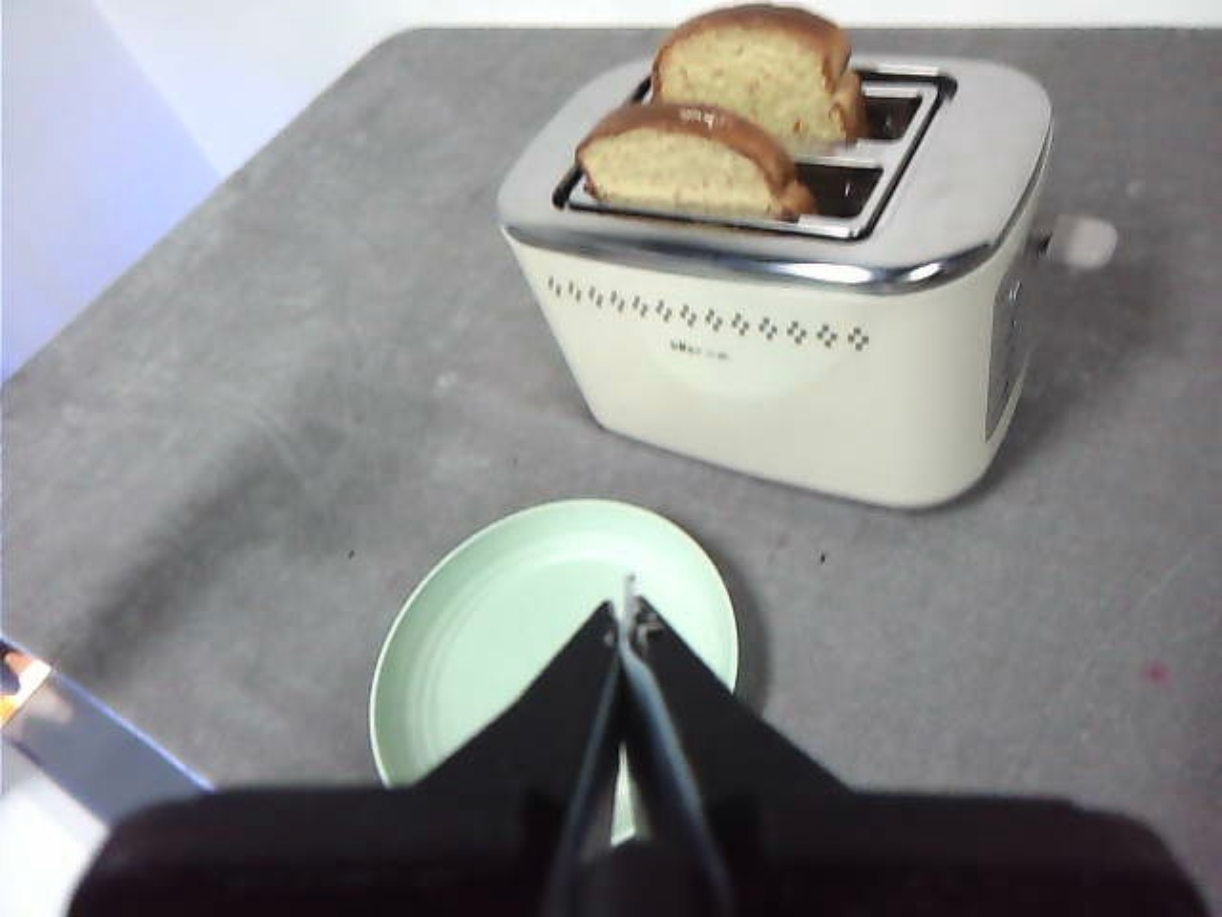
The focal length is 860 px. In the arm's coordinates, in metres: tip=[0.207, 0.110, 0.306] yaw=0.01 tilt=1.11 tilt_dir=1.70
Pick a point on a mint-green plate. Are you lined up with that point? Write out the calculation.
Mint-green plate: at (545, 621)
Where the gripper would land if it went straight down: below the picture
Offset right in the picture ≈ -0.113 m
Offset up in the picture ≈ 0.182 m
Picture right, in the arm's axes = (cos(yaw), sin(yaw)) = (cos(0.01), sin(0.01)) = (1.000, 0.010)
Picture up, in the arm's axes = (-sin(yaw), cos(yaw)) = (-0.010, 1.000)
Move = offset right · picture right + offset up · picture up = -0.113 · (1.000, 0.010) + 0.182 · (-0.010, 1.000) = (-0.115, 0.181) m
New position = tip + move = (0.207, 0.110) + (-0.115, 0.181) = (0.092, 0.291) m
Length of the move = √((-0.115)² + 0.181²) = 0.214 m
Lined up (within 0.02 m)? 0.214 ≥ 0.02, so no
